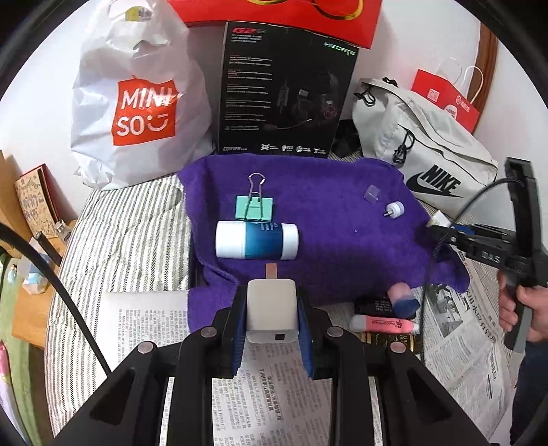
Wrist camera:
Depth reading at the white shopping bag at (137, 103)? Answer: 0.170 m
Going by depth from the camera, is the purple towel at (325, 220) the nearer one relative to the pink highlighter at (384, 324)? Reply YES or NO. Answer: NO
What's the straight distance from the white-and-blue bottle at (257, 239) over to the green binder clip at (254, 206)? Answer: 0.065 m
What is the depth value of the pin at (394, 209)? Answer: 0.275 m
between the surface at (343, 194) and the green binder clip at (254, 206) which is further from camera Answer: The surface at (343, 194)
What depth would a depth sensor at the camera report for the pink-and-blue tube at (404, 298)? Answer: 0.172 m
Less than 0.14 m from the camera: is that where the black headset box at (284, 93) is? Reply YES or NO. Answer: NO
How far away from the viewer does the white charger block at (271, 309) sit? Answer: 0.098 m
